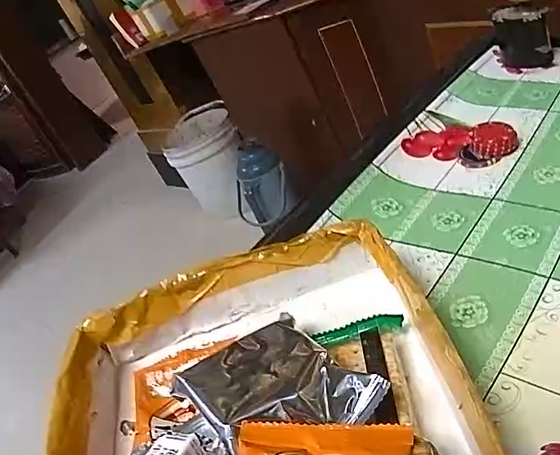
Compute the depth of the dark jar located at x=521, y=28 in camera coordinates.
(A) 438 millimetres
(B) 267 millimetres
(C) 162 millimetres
(A) 438 millimetres
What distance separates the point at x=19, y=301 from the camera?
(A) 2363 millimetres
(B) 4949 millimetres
(A) 2363 millimetres
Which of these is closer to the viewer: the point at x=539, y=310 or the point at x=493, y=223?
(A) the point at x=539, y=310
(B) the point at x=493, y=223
(A) the point at x=539, y=310
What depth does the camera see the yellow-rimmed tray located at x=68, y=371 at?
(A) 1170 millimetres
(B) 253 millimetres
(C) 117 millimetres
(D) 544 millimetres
(B) 253 millimetres
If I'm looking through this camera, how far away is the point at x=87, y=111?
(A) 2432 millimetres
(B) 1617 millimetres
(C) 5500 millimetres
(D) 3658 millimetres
(D) 3658 millimetres
